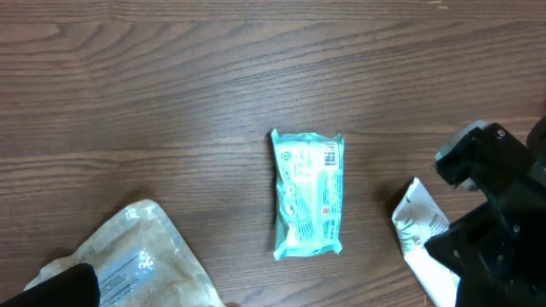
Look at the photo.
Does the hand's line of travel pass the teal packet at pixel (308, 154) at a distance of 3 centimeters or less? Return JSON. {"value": false}
